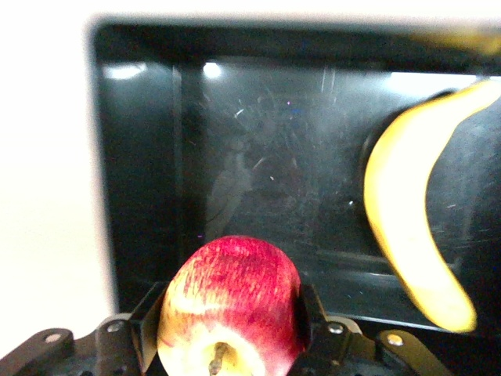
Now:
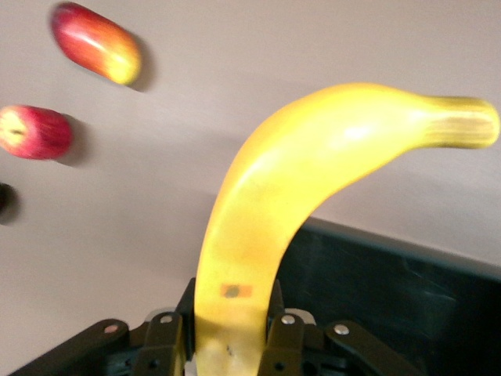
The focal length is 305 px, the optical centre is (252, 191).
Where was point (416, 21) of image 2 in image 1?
out of view
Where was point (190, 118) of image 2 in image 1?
out of view
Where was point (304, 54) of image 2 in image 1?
out of view
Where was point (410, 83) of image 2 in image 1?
out of view
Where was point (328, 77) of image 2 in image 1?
out of view
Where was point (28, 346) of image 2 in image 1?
out of view
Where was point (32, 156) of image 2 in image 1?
out of view
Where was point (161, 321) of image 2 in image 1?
on the gripper
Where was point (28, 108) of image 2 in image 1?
out of view
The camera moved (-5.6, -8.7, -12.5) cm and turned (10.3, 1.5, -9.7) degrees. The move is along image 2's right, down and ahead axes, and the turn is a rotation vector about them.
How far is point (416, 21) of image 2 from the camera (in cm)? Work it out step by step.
In image 1: out of view, so can't triangulate
Depth by eye ≈ 33.2 cm
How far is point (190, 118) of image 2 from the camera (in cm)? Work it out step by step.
In image 1: out of view, so can't triangulate
Depth by eye ≈ 38.4 cm
